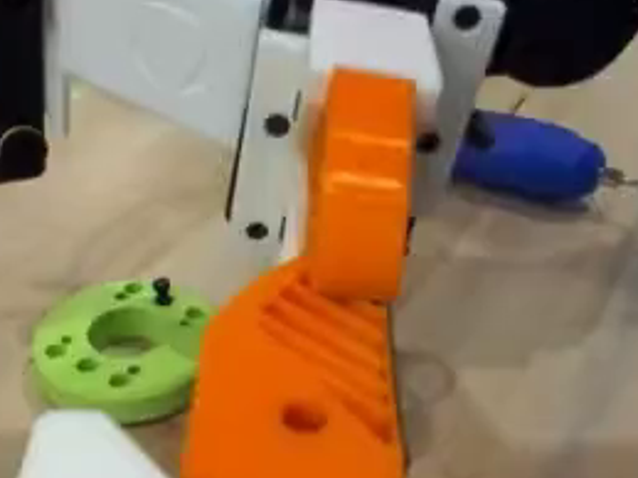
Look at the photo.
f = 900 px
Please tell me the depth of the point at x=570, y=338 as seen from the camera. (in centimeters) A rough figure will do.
46 centimeters.
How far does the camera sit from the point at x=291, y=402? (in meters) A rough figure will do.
0.16 meters.
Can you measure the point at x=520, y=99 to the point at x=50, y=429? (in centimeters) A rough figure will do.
60 centimeters.
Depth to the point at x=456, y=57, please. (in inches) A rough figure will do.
11 inches.
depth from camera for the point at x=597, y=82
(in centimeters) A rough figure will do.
73 centimeters.
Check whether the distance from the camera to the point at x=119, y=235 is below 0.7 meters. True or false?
True.
